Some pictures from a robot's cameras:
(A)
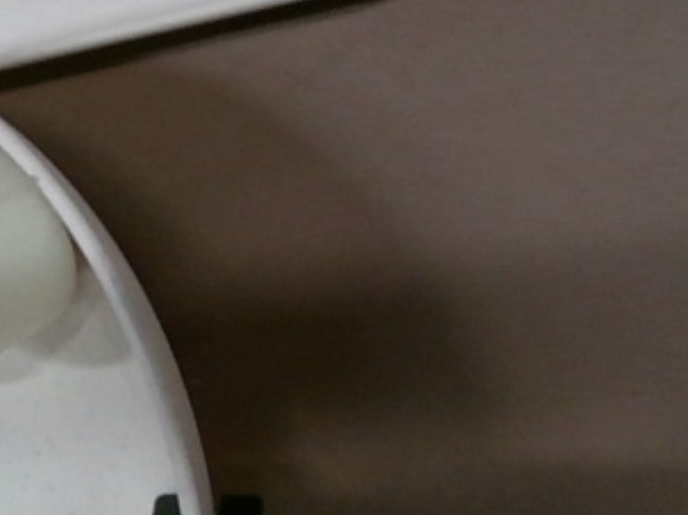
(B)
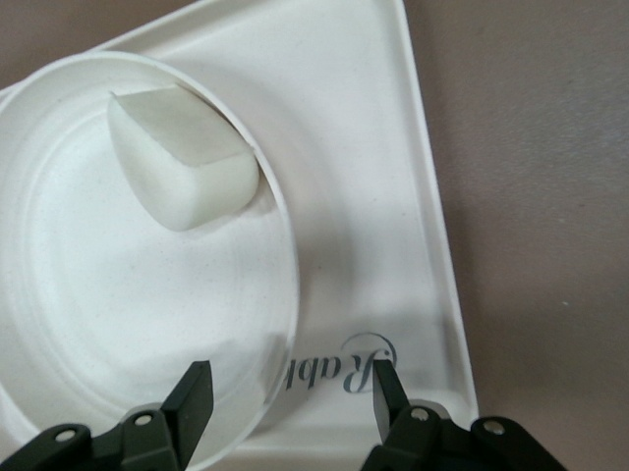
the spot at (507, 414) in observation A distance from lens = 18 cm.
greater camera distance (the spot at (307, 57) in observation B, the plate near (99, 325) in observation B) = The plate near (99, 325) in observation B.
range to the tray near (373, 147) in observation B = 16 cm.
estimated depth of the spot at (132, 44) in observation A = 20 cm.
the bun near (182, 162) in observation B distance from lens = 14 cm.
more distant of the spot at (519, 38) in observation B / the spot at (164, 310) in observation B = The spot at (164, 310) in observation B.
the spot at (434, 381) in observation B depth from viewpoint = 16 cm.
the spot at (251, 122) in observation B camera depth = 17 cm.
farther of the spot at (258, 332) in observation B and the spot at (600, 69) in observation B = The spot at (258, 332) in observation B.
